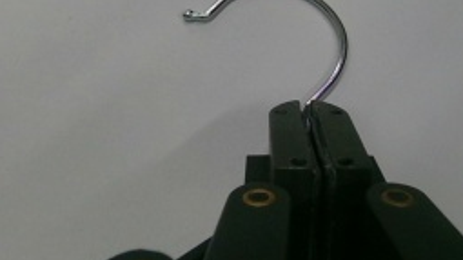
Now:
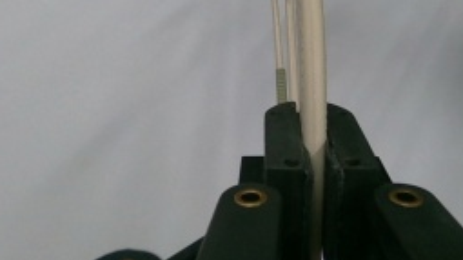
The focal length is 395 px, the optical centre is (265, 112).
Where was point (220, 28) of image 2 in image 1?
[237, 34]
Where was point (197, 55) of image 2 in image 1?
[144, 128]
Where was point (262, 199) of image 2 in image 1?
on the gripper
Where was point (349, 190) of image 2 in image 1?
on the gripper
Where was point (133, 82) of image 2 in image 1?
out of view
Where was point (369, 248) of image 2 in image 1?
on the gripper
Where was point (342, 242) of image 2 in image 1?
on the gripper
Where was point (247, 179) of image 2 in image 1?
on the gripper
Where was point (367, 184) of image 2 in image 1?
on the gripper
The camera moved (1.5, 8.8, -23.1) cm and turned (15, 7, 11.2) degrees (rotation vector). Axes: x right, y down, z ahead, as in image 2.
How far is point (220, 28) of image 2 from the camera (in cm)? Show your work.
In image 1: (237, 34)
Lens distortion: small
Corrected for the turn = (237, 34) rotated by (-15, -7, -11.2) degrees = (184, 149)
Disparity in y = 149 - 28 = 121 px
Pixels from centre = 149 - 112 = 37 px
Depth = (focal length · move down - pixels from centre · move ahead) / disparity = (395 · 8.8 - 37 · (-23.1)) / 121 = (3476 - (-854.7)) / 121 = 4330.7 / 121 = 35.8 cm
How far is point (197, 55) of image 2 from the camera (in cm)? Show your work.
In image 1: (144, 128)
Lens distortion: small
Corrected for the turn = (144, 128) rotated by (-15, -7, -11.2) degrees = (97, 269)
Disparity in y = 269 - 55 = 214 px
Pixels from centre = 269 - 112 = 157 px
Depth = (focal length · move down - pixels from centre · move ahead) / disparity = (395 · 8.8 - 157 · (-23.1)) / 214 = (3476 - (-3626.7)) / 214 = 7102.7 / 214 = 33.2 cm
